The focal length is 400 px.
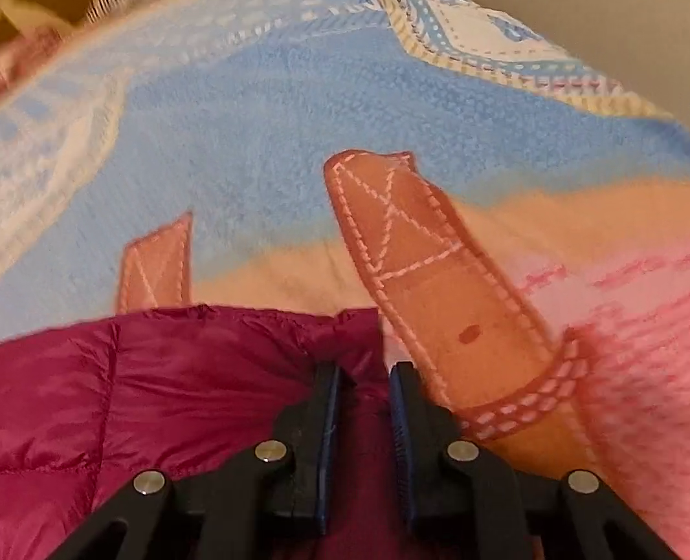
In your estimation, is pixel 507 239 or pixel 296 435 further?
pixel 507 239

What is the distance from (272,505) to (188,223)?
15.6 centimetres

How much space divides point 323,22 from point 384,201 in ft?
0.866

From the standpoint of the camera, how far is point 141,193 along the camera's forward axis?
21.2 cm

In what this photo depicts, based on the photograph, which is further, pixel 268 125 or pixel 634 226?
pixel 268 125

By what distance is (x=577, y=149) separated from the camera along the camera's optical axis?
17.4 centimetres

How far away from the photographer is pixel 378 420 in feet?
0.369

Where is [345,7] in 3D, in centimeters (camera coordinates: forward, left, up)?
(34.1, 0.2, 28.2)

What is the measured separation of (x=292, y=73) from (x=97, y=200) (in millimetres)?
165

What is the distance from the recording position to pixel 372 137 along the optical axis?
0.649ft

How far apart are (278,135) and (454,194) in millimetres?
110

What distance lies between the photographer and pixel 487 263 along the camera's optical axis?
0.142m

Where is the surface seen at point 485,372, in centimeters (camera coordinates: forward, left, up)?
(11.9, -4.5, -3.0)

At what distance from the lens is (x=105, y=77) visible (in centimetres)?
39.3

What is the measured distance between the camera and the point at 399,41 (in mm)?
272

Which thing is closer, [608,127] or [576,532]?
[576,532]

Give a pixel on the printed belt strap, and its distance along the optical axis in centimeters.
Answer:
(422, 266), 14.6 centimeters

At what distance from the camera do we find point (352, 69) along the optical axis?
9.86 inches
